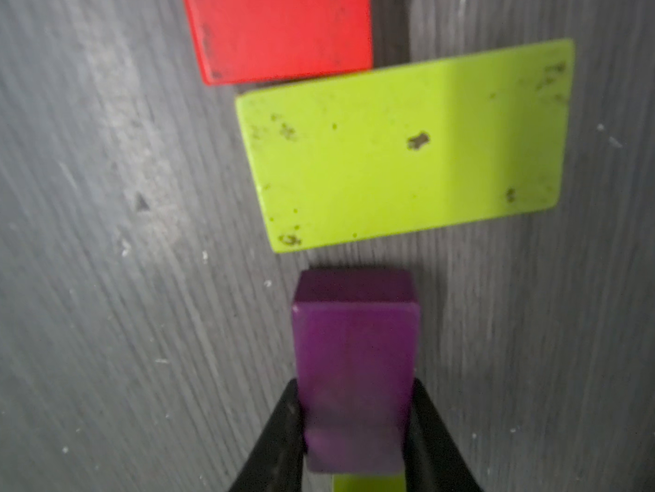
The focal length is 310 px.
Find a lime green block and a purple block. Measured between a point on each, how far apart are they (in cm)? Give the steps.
Lime green block: at (432, 144), depth ≈ 5.8 cm
Purple block: at (354, 310), depth ≈ 7.1 cm
Offset in the image plane ≈ 3.6 cm
Depth offset = 7.1 − 5.8 = 1.3 cm
Distance = √(offset in the image plane² + depth offset²) = √(3.6² + 1.3²) = 3.8 cm
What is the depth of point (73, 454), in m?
0.10
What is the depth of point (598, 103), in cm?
7.3
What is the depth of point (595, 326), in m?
0.10
